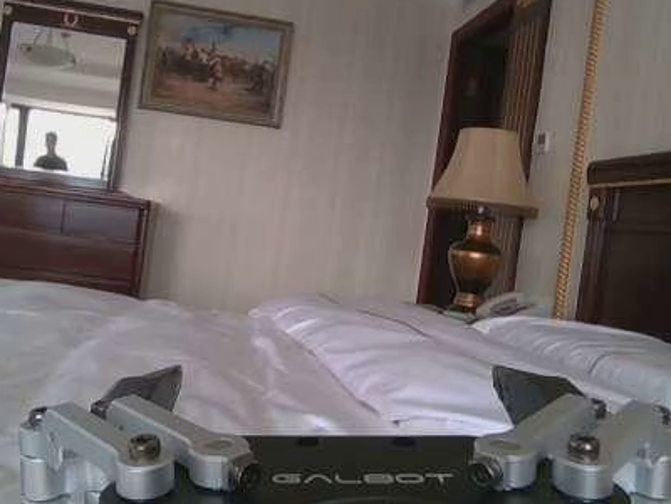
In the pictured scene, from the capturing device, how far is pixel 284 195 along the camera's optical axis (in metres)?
3.767

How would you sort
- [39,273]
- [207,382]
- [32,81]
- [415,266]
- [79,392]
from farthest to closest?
[415,266] → [32,81] → [39,273] → [207,382] → [79,392]

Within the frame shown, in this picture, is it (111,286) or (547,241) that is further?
(111,286)

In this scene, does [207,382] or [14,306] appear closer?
[207,382]

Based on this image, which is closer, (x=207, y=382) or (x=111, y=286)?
(x=207, y=382)

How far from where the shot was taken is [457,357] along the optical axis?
901 mm

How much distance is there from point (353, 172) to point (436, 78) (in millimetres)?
760

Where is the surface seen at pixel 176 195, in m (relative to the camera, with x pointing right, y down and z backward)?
(-0.891, -0.316, -3.648)

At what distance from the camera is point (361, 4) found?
3787 millimetres

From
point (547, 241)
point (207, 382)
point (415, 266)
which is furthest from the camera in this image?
point (415, 266)

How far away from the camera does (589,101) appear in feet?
7.761

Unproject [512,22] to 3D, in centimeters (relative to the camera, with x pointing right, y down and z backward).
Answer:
(88.5, -115.1, -328.6)

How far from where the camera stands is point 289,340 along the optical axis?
1324 mm

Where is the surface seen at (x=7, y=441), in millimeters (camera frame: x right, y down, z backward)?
(-322, 186, -635)

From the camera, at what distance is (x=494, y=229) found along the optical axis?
2.840 metres

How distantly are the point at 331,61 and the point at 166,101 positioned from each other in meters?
0.968

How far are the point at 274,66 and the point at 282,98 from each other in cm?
18.6

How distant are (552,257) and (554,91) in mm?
681

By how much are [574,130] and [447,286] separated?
1565mm

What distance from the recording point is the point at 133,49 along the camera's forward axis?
351.4 centimetres

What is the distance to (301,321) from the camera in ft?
4.703

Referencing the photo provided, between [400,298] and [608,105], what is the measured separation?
75.31 inches

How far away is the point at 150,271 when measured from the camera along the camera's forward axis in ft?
11.949
